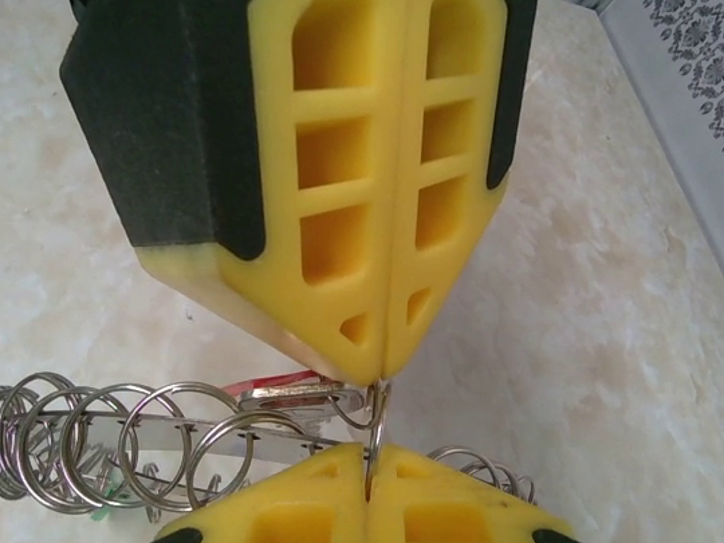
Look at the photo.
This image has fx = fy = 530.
Prompt: What distance is there between the spot at pixel (550, 510) and the spot at pixel (338, 77), in centimeters? Number only.
Response: 35.2

Prompt: How far does the camera sit from the spot at pixel (156, 174), in centimeters? Number only.
Response: 6.3

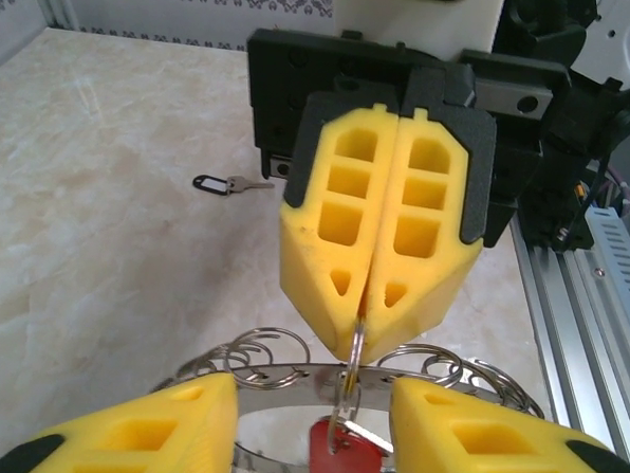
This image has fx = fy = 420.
Prompt: What distance is there between the spot at pixel (124, 158) and the spot at pixel (500, 70), in centimeters? Number only.
Response: 45.4

Prompt: How far does the camera sit from the spot at pixel (75, 429), in centimeters? Number only.
Response: 6.6

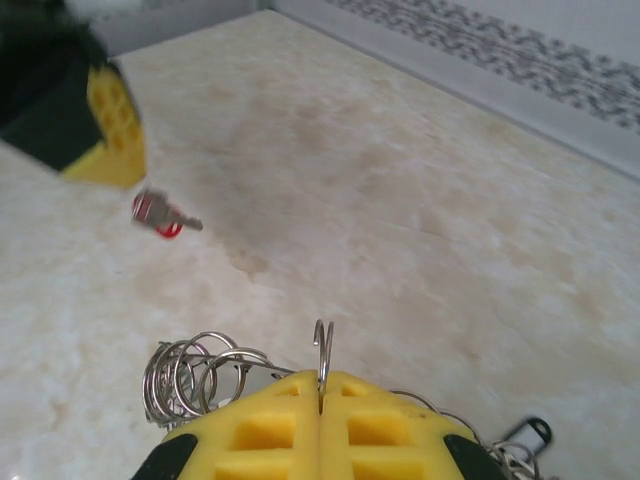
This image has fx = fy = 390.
Prompt: What distance is there between the spot at pixel (413, 325) and the spot at pixel (394, 128), in centimeters? Number only.
Response: 30.5

Prompt: How far does the camera sit from the spot at pixel (363, 236), in centimeters? Number only.
Response: 41.5

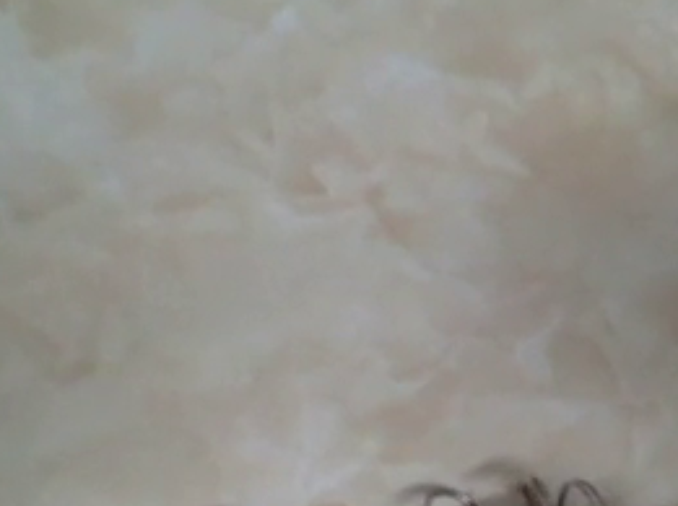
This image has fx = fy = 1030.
Prompt: What distance is there between the spot at pixel (1, 19) and the spot at pixel (406, 463), in centimeters? Number only.
Response: 16.5

Prompt: How far does the camera sit from the spot at pixel (346, 439), in centimeters? Number only.
Response: 27.0

